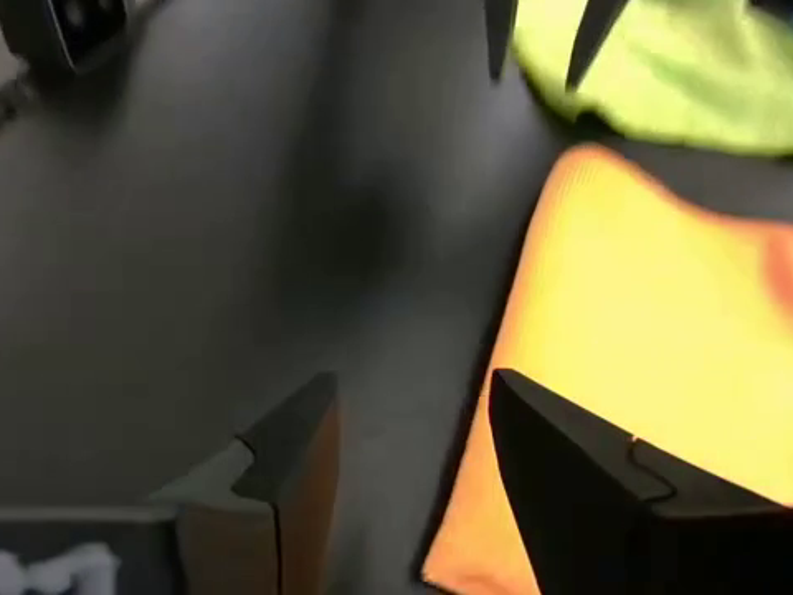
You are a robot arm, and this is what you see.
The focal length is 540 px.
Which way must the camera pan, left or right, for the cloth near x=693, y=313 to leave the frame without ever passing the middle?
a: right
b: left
b
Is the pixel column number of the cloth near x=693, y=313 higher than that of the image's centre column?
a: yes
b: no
a
